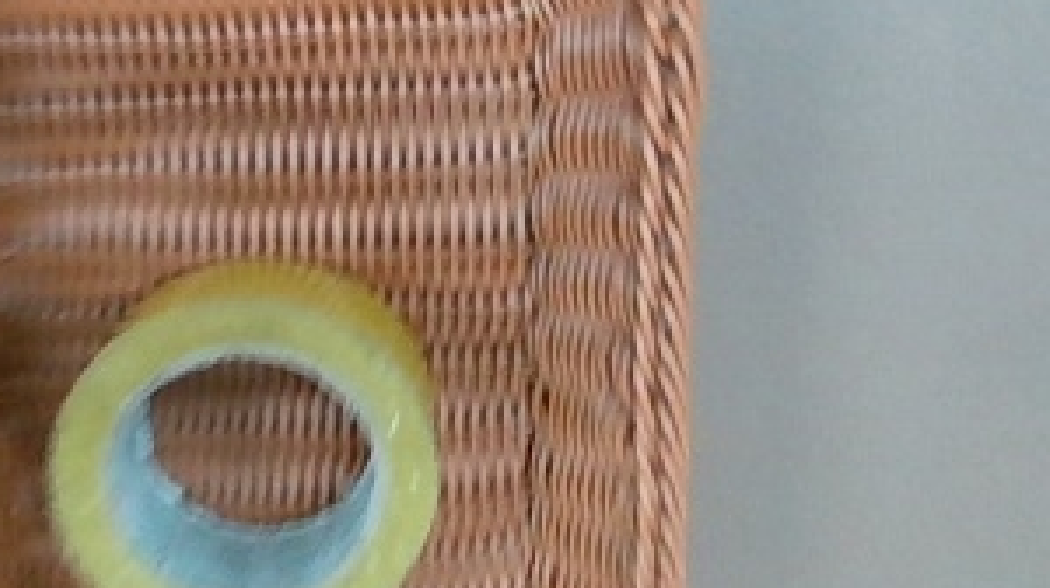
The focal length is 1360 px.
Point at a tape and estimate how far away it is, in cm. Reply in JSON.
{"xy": [211, 582], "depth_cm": 40.7}
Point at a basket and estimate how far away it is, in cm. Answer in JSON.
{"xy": [85, 61], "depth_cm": 41.0}
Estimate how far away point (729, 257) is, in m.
0.431
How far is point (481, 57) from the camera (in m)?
0.410
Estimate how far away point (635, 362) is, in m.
0.379
